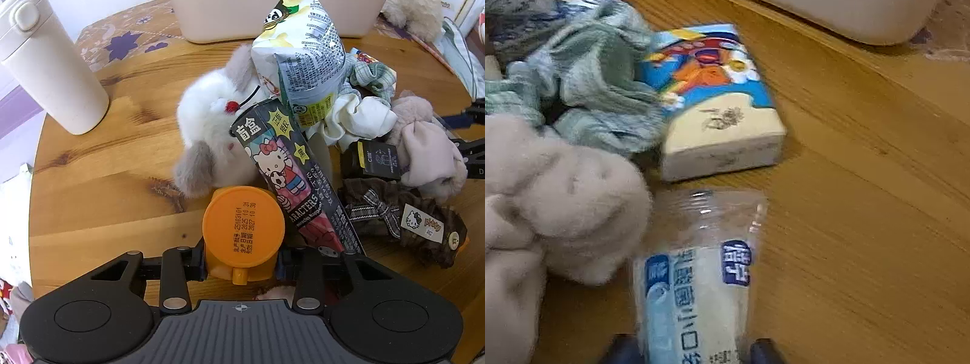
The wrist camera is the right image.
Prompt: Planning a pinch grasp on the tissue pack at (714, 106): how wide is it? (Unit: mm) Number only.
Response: 40

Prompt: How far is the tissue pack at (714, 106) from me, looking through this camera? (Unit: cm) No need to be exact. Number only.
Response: 18

